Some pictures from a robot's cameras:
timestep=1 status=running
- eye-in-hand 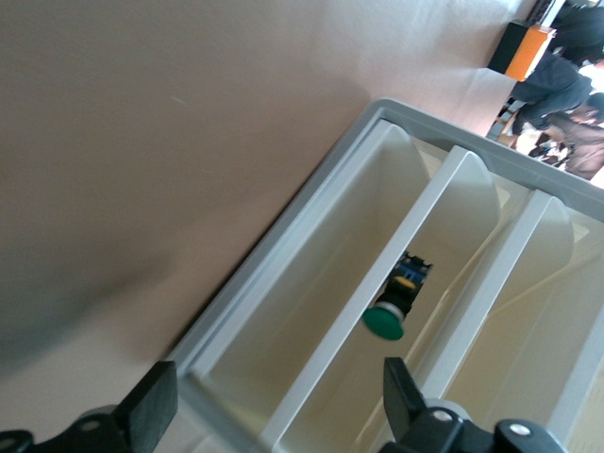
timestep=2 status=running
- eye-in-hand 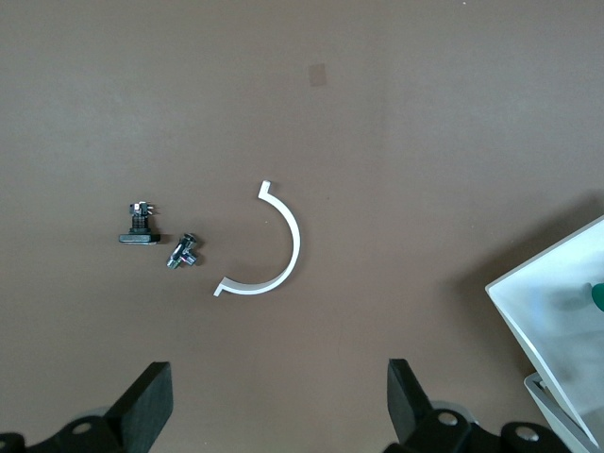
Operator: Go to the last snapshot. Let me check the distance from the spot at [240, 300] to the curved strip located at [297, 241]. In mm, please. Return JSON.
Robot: {"answer_mm": 137}
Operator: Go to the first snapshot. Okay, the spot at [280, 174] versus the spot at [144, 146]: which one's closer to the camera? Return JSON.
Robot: {"answer": "spot at [144, 146]"}
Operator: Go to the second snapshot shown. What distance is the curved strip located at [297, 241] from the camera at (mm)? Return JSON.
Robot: {"answer_mm": 554}
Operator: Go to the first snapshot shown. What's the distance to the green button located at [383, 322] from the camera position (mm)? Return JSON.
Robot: {"answer_mm": 264}
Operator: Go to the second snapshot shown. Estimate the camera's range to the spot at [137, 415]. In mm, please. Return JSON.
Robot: {"answer_mm": 120}
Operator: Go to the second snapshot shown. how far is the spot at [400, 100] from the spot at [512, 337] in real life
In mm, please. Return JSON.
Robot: {"answer_mm": 403}
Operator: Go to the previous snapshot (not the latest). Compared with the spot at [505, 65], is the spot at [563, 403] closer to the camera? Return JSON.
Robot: {"answer": true}
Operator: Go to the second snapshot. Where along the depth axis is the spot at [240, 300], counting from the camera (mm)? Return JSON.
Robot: {"answer_mm": 589}
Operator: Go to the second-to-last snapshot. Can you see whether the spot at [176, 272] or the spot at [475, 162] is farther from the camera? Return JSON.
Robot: {"answer": "spot at [475, 162]"}
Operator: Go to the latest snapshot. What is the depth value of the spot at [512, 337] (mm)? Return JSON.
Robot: {"answer_mm": 568}
